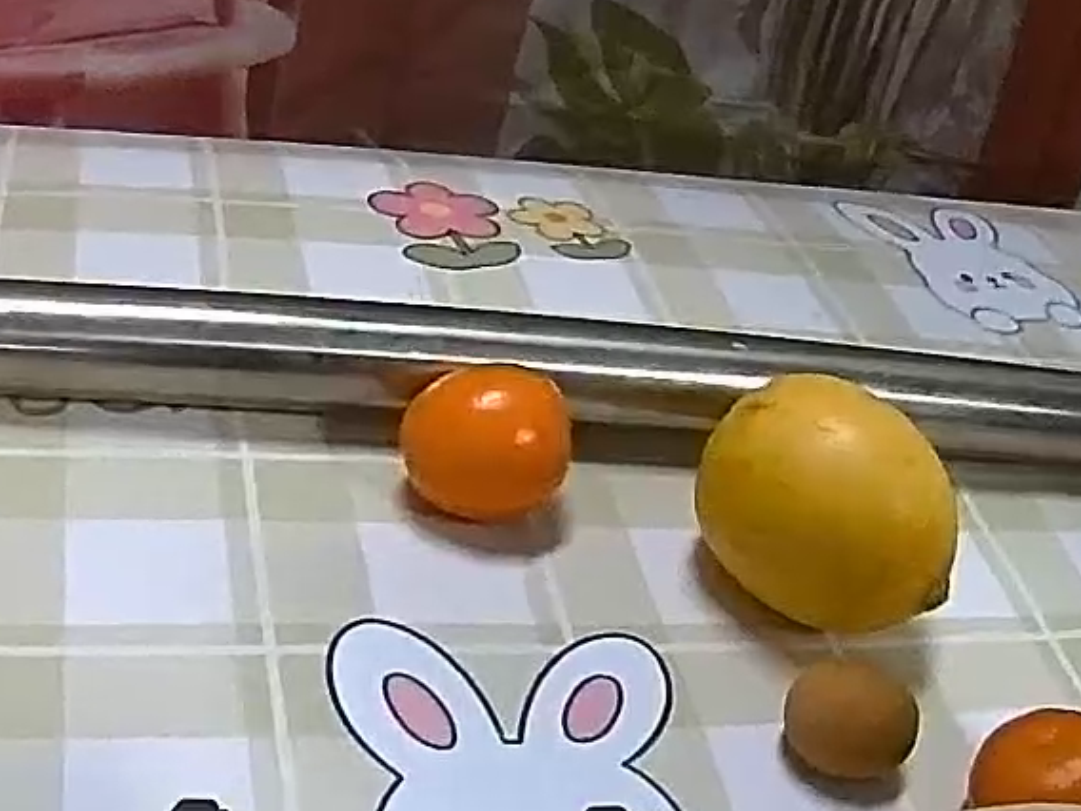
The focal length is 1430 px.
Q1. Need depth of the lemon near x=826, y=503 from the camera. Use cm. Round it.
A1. 28 centimeters

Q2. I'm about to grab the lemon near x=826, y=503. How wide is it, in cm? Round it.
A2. 6 centimeters

